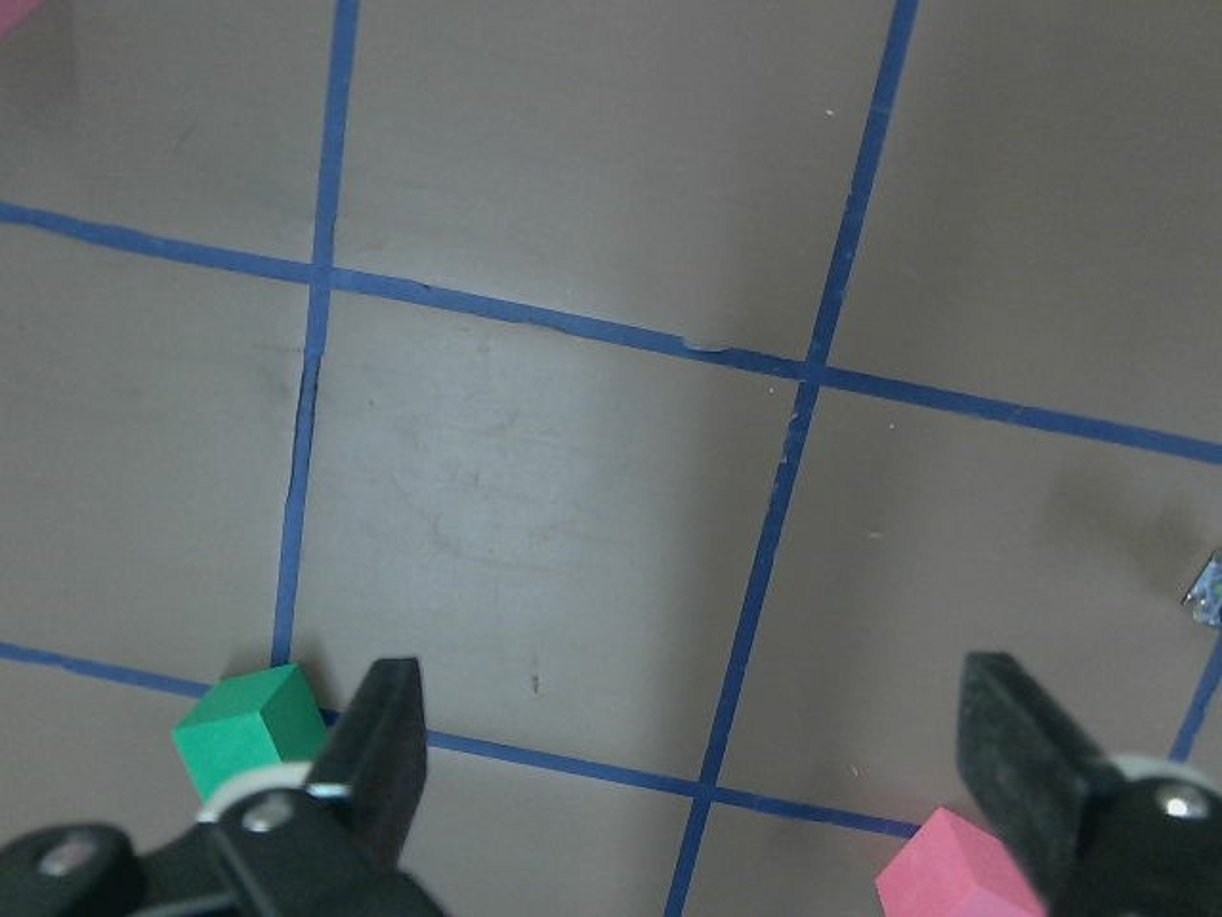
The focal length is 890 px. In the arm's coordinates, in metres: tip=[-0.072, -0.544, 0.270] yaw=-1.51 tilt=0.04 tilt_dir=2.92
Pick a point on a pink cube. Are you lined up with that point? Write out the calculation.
Pink cube: at (951, 870)
Going straight down, the gripper lands at: (670, 392)
Offset right in the picture ≈ 0.140 m
Offset up in the picture ≈ -0.239 m
Picture right, in the arm's axes = (cos(yaw), sin(yaw)) = (cos(-1.51), sin(-1.51)) = (0.061, -0.998)
Picture up, in the arm's axes = (-sin(yaw), cos(yaw)) = (0.998, 0.061)
Move = offset right × picture right + offset up × picture up = 0.140 × (0.061, -0.998) + (-0.239) × (0.998, 0.061) = (-0.230, -0.154) m
Target = tip + move = (-0.072, -0.544) + (-0.230, -0.154) = (-0.302, -0.698) m
Length of the move = √((-0.230)² + (-0.154)²) = 0.277 m
Lined up (within 0.02 m)? 0.277 ≥ 0.02, so no
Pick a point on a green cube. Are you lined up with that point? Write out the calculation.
Green cube: at (260, 717)
Going straight down, the gripper lands at: (670, 392)
Offset right in the picture ≈ -0.201 m
Offset up in the picture ≈ -0.150 m
Picture right, in the arm's axes = (cos(yaw), sin(yaw)) = (cos(-1.51), sin(-1.51)) = (0.061, -0.998)
Picture up, in the arm's axes = (-sin(yaw), cos(yaw)) = (0.998, 0.061)
Move = offset right × picture right + offset up × picture up = -0.201 × (0.061, -0.998) + (-0.150) × (0.998, 0.061) = (-0.162, 0.191) m
Target = tip + move = (-0.072, -0.544) + (-0.162, 0.191) = (-0.234, -0.353) m
Length of the move = √((-0.162)² + 0.191²) = 0.250 m
Lined up (within 0.02 m)? 0.250 ≥ 0.02, so no
